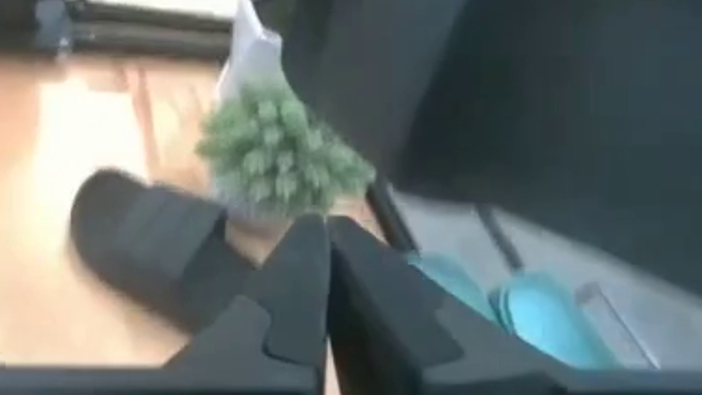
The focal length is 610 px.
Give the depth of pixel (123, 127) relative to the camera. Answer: Estimated at 0.596 m.
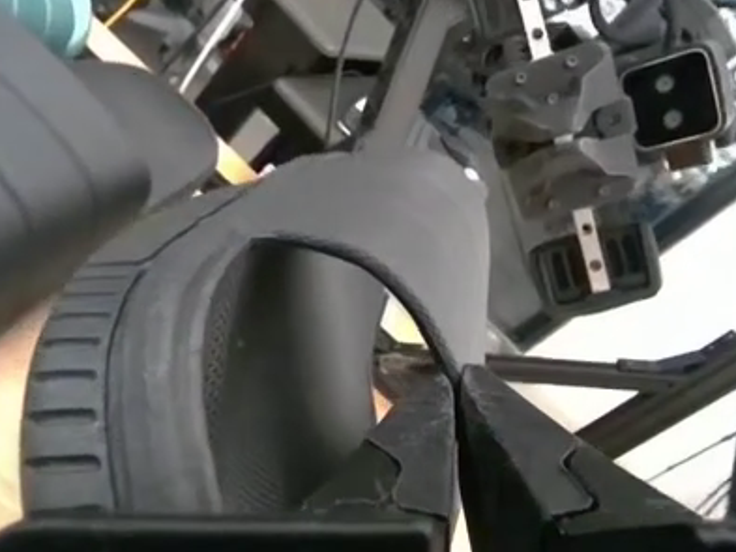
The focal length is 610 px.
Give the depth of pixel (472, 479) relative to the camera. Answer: Estimated at 0.076 m.
